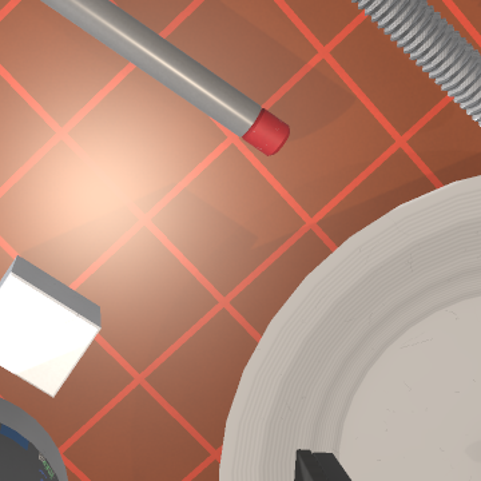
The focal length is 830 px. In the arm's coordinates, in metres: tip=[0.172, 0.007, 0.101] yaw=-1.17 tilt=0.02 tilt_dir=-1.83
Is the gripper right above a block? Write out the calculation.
Block: at (35, 326)
Where the gripper would land: (50, 311)
Gap right in the image: about -0.004 m
Gap up in the image: about -0.004 m
Image right, in the arm's axes = (cos(yaw), sin(yaw)) = (cos(-1.17), sin(-1.17)) = (0.390, -0.921)
Image up, in the arm's axes = (-sin(yaw), cos(yaw)) = (0.921, 0.390)
Move = gap right * image right + gap up * image up = -0.004 * (0.390, -0.921) + (-0.004) * (0.921, 0.390) = (-0.005, 0.002) m
Goal = tip + move = (0.172, 0.007) + (-0.005, 0.002) = (0.167, 0.009) m
Distance to move = sqrt((-0.005)^2 + 0.002^2) = 0.005 m
Lined up (within 0.02 m)? 0.005 < 0.02, so yes
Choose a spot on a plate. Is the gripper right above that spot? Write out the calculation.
Plate: at (412, 345)
Where the gripper would land: (50, 311)
Gap right in the image: about 0.096 m
Gap up in the image: about -0.012 m
Image right, in the arm's axes = (cos(yaw), sin(yaw)) = (cos(-1.17), sin(-1.17)) = (0.390, -0.921)
Image up, in the arm's axes = (-sin(yaw), cos(yaw)) = (0.921, 0.390)
Move = gap right * image right + gap up * image up = 0.096 * (0.390, -0.921) + (-0.012) * (0.921, 0.390) = (0.026, -0.093) m
Goal = tip + move = (0.172, 0.007) + (0.026, -0.093) = (0.198, -0.086) m
Distance to move = sqrt(0.026^2 + (-0.093)^2) = 0.097 m
Lined up (within 0.02 m)? 0.097 >= 0.02, so no
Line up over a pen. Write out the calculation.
Pen: at (177, 71)
Where the gripper would land: (50, 311)
Gap right in the image: about 0.029 m
Gap up in the image: about 0.058 m
Image right, in the arm's axes = (cos(yaw), sin(yaw)) = (cos(-1.17), sin(-1.17)) = (0.390, -0.921)
Image up, in the arm's axes = (-sin(yaw), cos(yaw)) = (0.921, 0.390)
Move = gap right * image right + gap up * image up = 0.029 * (0.390, -0.921) + 0.058 * (0.921, 0.390) = (0.065, -0.004) m
Goal = tip + move = (0.172, 0.007) + (0.065, -0.004) = (0.237, 0.003) m
Distance to move = sqrt(0.065^2 + (-0.004)^2) = 0.065 m
Lined up to begin with (within 0.02 m)? 0.065 >= 0.02, so no
